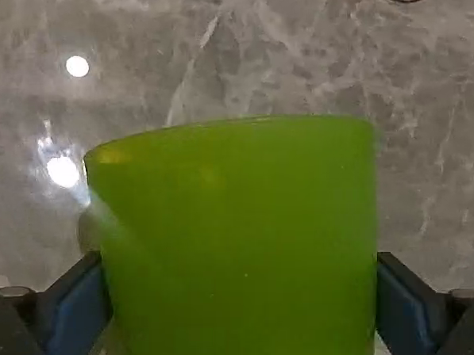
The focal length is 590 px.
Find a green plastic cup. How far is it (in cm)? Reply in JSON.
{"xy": [236, 234], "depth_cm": 11.0}
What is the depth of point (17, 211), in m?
0.160
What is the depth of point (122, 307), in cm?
12.4
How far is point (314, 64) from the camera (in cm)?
20.6
